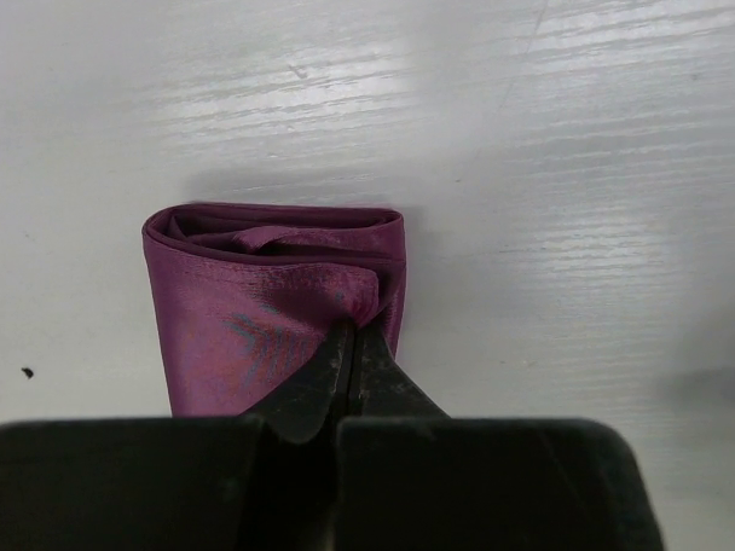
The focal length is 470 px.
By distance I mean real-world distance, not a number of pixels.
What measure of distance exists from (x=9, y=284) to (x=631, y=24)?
0.23 m

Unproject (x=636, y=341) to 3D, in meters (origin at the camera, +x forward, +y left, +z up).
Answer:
(0.155, -0.090, -0.022)

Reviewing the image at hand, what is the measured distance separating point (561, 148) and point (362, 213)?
0.204 ft

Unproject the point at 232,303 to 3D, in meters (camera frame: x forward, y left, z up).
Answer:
(0.146, 0.041, -0.009)

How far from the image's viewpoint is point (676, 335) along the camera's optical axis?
15.2 cm

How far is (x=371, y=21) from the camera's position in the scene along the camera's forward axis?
0.13m

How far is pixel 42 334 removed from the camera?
193 millimetres

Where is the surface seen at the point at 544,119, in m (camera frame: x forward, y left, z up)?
(0.133, -0.050, 0.044)

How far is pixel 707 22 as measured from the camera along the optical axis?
0.389 feet

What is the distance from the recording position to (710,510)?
177 mm

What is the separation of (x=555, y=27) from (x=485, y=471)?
0.422 feet

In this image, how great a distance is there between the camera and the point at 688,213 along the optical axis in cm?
13.7

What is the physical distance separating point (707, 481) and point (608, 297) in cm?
8.8

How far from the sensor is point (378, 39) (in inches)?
5.19

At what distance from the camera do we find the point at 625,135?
0.13 metres

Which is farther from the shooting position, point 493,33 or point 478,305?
point 478,305

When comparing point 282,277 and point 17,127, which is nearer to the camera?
point 282,277

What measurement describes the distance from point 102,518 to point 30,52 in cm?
17.0

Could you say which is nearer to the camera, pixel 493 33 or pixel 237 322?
pixel 493 33

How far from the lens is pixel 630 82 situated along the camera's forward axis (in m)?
0.13
